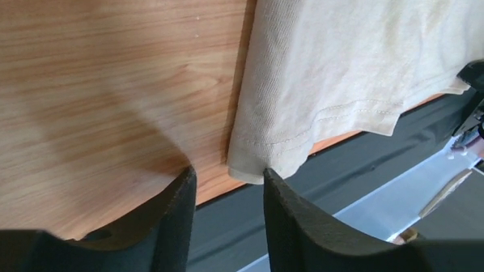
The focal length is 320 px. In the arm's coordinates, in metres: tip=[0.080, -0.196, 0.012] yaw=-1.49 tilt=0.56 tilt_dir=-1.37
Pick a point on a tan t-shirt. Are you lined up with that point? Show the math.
Tan t-shirt: at (369, 22)
Where the gripper would land: (224, 171)
Error right in the picture: about 0.074 m
Error up in the picture: about 0.056 m
Picture right, in the arm's axes = (cos(yaw), sin(yaw)) = (cos(-1.49), sin(-1.49)) = (0.081, -0.997)
Picture up, in the arm's axes = (-sin(yaw), cos(yaw)) = (0.997, 0.081)
Move = error right * picture right + error up * picture up = 0.074 * (0.081, -0.997) + 0.056 * (0.997, 0.081) = (0.062, -0.069) m
Goal = tip + move = (0.080, -0.196) + (0.062, -0.069) = (0.142, -0.265) m
Length of the move = sqrt(0.062^2 + (-0.069)^2) = 0.093 m
Lined up (within 0.02 m)? 0.093 >= 0.02, so no
